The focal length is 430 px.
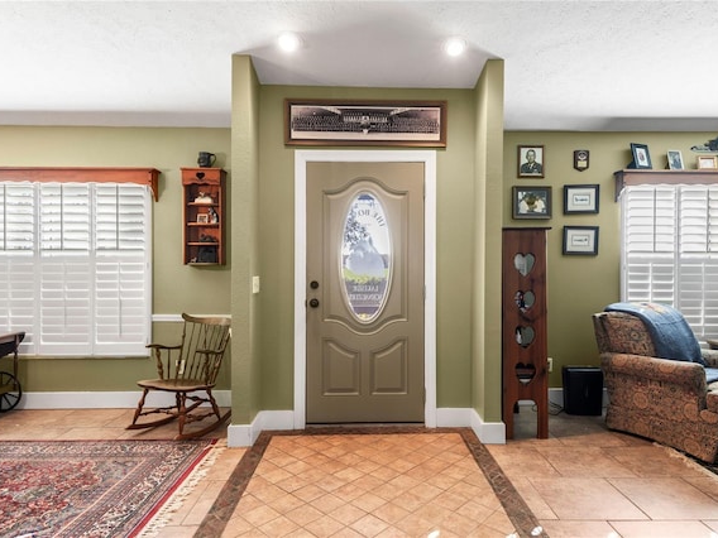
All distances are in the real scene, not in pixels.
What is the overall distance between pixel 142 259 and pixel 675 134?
535 centimetres

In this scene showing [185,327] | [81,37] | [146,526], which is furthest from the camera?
[185,327]

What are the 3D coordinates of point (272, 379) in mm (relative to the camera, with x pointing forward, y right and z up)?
(3480, -699, -896)

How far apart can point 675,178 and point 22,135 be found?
20.5 ft

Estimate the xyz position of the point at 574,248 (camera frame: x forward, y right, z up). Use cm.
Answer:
(417, 213, 21)

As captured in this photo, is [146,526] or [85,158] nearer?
[146,526]

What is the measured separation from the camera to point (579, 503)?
91.8 inches

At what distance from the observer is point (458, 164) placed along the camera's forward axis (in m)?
3.51

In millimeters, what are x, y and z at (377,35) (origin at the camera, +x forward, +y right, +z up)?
(2799, 122, 1527)

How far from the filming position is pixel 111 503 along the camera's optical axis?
7.88ft

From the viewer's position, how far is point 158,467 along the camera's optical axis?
2835 mm

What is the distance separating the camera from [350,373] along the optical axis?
352 cm

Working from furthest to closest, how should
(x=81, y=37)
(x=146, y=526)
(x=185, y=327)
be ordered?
(x=185, y=327) > (x=81, y=37) > (x=146, y=526)

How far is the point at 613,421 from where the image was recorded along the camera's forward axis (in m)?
3.37

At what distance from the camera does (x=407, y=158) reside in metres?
3.52

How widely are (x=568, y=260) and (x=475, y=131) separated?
170cm

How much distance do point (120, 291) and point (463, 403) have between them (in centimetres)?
332

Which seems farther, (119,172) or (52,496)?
(119,172)

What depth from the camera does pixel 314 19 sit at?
8.63 feet

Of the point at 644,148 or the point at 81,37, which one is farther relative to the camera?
the point at 644,148

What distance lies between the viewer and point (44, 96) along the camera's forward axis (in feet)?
12.3

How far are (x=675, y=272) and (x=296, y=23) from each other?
4065 mm

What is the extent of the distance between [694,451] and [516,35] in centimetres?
303
